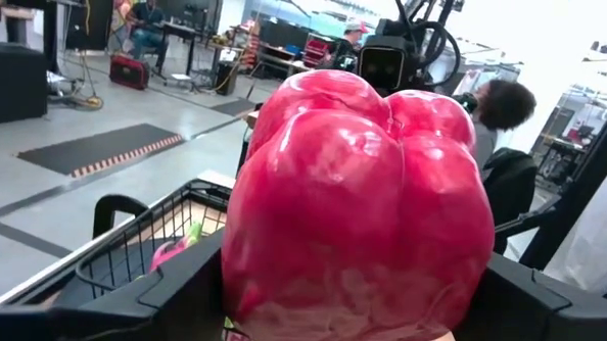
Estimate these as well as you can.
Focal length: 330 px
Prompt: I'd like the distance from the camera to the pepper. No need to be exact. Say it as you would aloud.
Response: Seven centimetres

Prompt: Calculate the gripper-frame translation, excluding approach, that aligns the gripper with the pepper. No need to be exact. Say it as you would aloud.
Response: Zero centimetres to the right / three centimetres up

